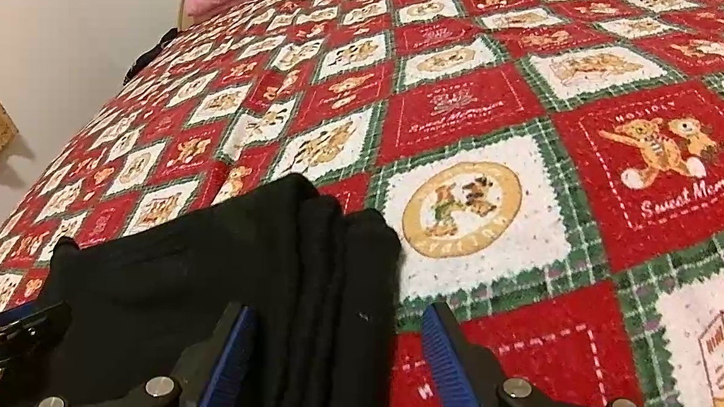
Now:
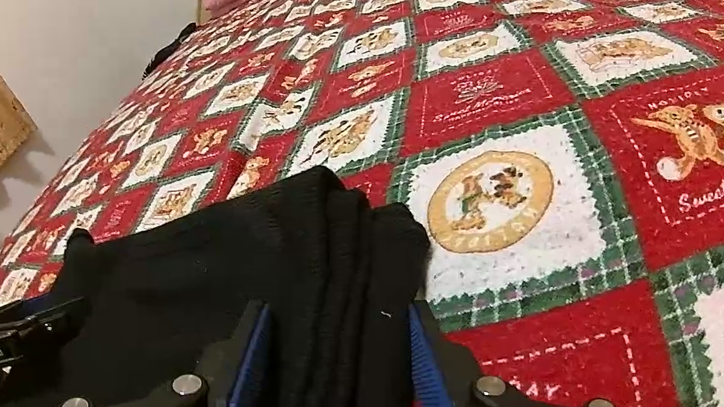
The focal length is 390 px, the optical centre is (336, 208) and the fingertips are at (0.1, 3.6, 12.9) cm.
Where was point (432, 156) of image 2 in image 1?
[407, 165]
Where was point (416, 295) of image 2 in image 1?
[393, 296]
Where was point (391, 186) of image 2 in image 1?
[368, 195]
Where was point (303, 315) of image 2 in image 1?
[280, 318]
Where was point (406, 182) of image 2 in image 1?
[382, 192]
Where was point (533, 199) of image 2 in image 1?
[502, 208]
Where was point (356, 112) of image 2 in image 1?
[336, 123]
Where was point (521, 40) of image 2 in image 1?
[497, 55]
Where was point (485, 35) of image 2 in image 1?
[463, 49]
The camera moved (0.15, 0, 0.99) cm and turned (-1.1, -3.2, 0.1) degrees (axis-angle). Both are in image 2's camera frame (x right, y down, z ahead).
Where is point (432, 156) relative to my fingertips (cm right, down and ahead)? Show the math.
Same point in image 1: (407, 165)
Lens distortion: small
Without the rotation = (407, 165) rotated by (1.1, 3.2, -0.1) degrees = (430, 157)
Disparity in x = 430 - 432 = -2 px, too small to triangulate
Depth by eye ≈ 18.5 cm
Right of the camera ≈ 4.7 cm
Down from the camera ≈ -2.6 cm
From the fingertips = (right, down, depth) - fingertips = (4.7, -2.6, 18.5) - (0.1, 3.6, 12.9) = (4.6, -6.2, 5.6) cm
Between the fingers? no
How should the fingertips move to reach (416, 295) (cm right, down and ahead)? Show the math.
Same point in image 1: (393, 296)
Lens distortion: small
Without the rotation = (393, 296) rotated by (1.1, 3.2, -0.1) degrees = (415, 289)
Disparity in y = 289 - 295 = -6 px, too small to triangulate
Depth by eye ≈ 12.2 cm
Right of the camera = (x - centre x) * depth / focal length = (416 - 336) * 12.2 / 390 = 2.5 cm
Down from the camera = (y - centre y) * depth / focal length = (295 - 208) * 12.2 / 390 = 2.7 cm
From the fingertips = (right, down, depth) - fingertips = (2.5, 2.7, 12.2) - (0.1, 3.6, 12.9) = (2.4, -0.9, -0.7) cm
Between the fingers? maybe
